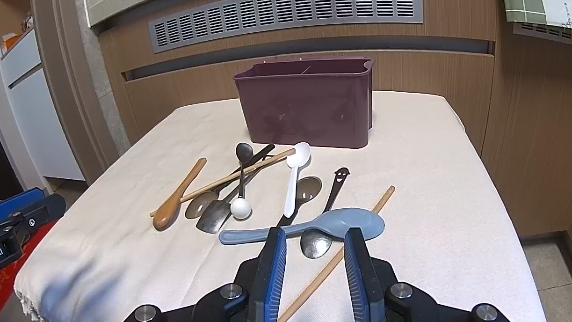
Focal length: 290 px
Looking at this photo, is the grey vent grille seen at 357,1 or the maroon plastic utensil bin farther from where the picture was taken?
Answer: Between the grey vent grille seen at 357,1 and the maroon plastic utensil bin, the one lying at greater depth is the grey vent grille.
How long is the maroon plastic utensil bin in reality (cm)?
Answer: The estimated length of the maroon plastic utensil bin is 18.2 cm.
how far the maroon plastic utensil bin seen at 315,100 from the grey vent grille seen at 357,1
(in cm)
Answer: The segment joining the maroon plastic utensil bin seen at 315,100 and the grey vent grille seen at 357,1 has a length of 24.9 cm.
